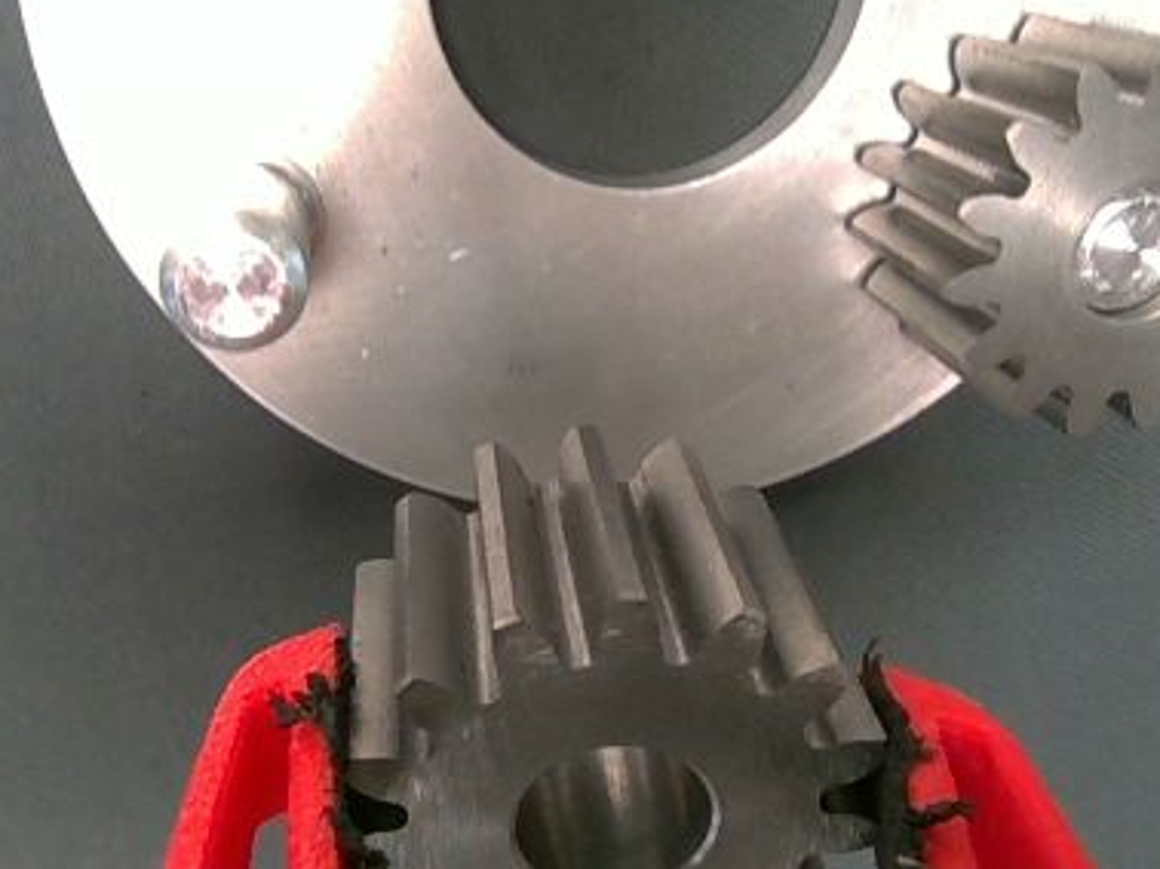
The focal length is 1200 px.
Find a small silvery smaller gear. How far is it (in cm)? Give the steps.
Position in the image: (615, 720)
Opposite edges: (350, 757), (849, 671)
Size in pixels = sqrt((849 - 350)**2 + (757 - 671)**2) = 506 px
True size ~ 3.5 cm
Depth = focal length * true size / size in pixels = 1200 * 3.5 / 506 = 8.3 cm
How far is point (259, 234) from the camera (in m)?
0.118
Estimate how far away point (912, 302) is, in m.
0.142
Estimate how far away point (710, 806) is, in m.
0.089
